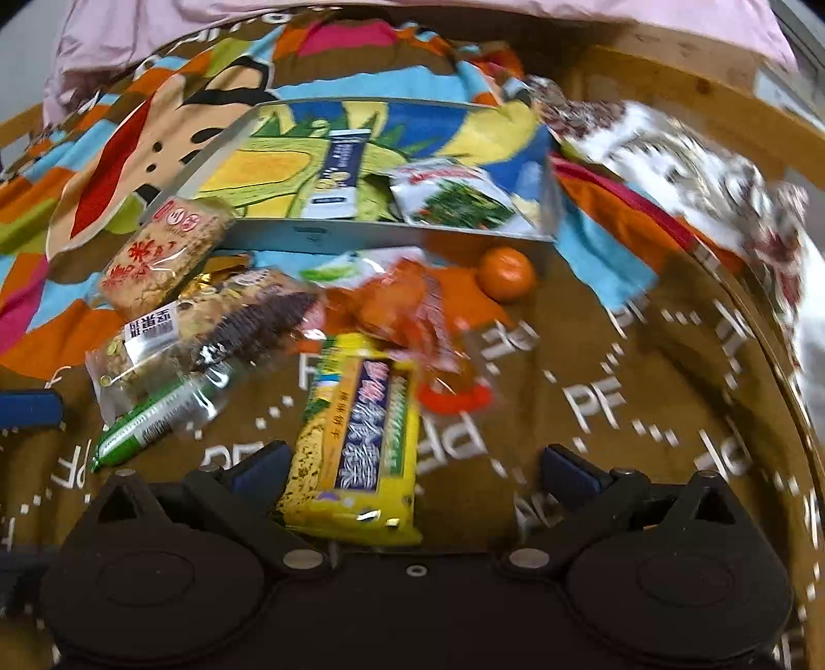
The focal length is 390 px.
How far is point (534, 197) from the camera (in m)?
0.298
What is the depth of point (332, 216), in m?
0.289
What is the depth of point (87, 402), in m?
0.157
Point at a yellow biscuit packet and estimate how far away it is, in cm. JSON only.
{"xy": [350, 482], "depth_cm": 13.9}
